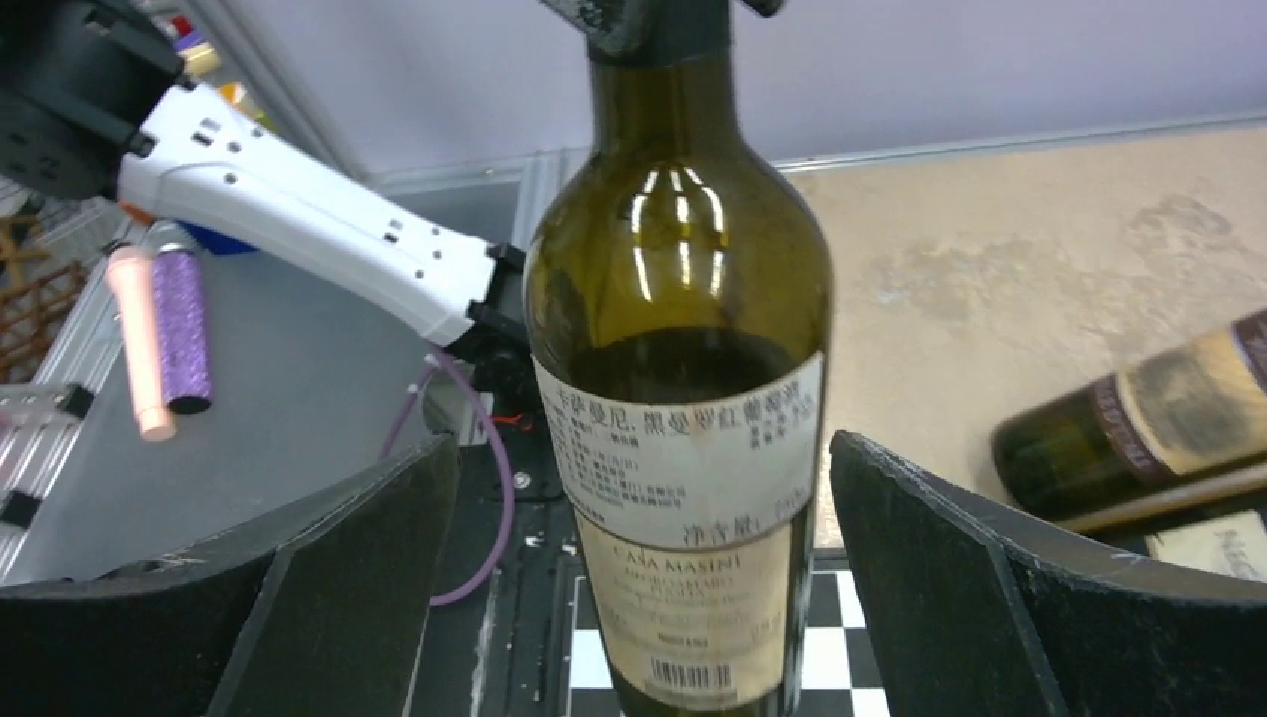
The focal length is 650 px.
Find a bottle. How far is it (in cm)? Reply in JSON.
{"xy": [679, 272], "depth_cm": 12.6}
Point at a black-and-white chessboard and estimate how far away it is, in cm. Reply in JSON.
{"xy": [829, 650], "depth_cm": 40.8}
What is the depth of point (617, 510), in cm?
15.4
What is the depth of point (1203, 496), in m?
0.350
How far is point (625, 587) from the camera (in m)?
0.172
